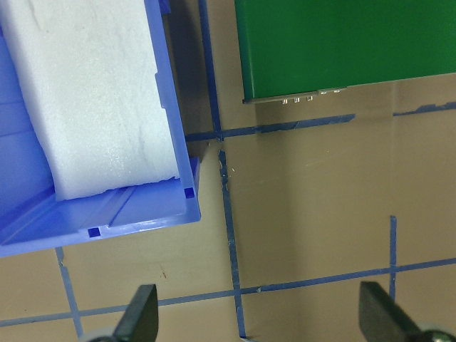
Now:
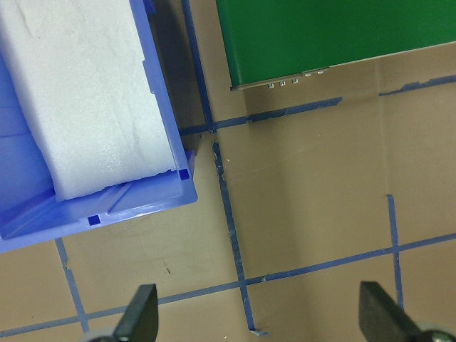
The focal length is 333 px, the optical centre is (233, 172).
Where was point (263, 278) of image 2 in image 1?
[259, 288]
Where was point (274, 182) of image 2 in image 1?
[278, 195]
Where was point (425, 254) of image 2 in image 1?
[422, 276]
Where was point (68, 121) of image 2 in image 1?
[73, 120]
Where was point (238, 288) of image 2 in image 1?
[232, 297]
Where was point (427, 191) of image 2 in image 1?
[432, 215]
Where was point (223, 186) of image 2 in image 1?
[226, 195]
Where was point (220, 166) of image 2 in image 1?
[225, 175]
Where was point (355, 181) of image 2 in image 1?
[360, 200]
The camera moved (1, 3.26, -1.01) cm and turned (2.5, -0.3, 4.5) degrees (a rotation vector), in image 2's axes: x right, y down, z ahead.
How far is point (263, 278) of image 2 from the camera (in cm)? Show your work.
Same point in image 1: (259, 288)
Lens distortion: small
Without the rotation = (259, 288) rotated by (-2.5, 0.3, -4.5) degrees = (271, 302)
Parallax in y = 302 − 278 = 24 px
Pixels from centre = 302 − 172 = 130 px
Depth = (focal length × move down − pixels from centre × move ahead) / parallax = (333 × 3.26 − 130 × (-1.01)) / 24 = (1085.58 − (-131.3)) / 24 = 1216.88 / 24 = 50.7 cm
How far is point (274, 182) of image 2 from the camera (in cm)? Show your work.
Same point in image 1: (278, 195)
Lens distortion: small
Without the rotation = (278, 195) rotated by (-2.5, 0.3, -4.5) degrees = (282, 206)
Parallax in y = 206 − 182 = 24 px
Pixels from centre = 206 − 172 = 34 px
Depth = (focal length × move down − pixels from centre × move ahead) / parallax = (333 × 3.26 − 34 × (-1.01)) / 24 = (1085.58 − (-34.34)) / 24 = 1119.92 / 24 = 46.7 cm
